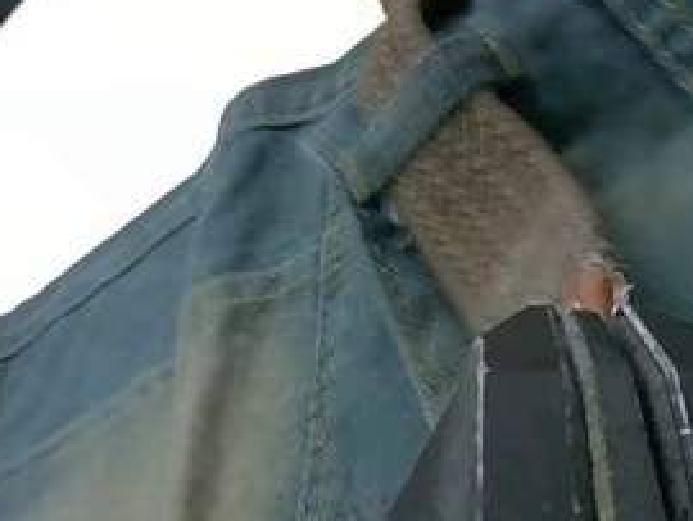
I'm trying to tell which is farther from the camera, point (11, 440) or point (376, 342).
point (11, 440)
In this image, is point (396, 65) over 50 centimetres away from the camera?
Nope
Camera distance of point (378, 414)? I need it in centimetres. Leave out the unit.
22.0
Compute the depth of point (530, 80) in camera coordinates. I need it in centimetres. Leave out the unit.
20.6
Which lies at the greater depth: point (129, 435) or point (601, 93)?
point (129, 435)
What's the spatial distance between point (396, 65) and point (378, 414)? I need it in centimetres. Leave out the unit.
7.7
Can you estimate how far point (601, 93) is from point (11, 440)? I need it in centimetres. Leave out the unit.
26.4
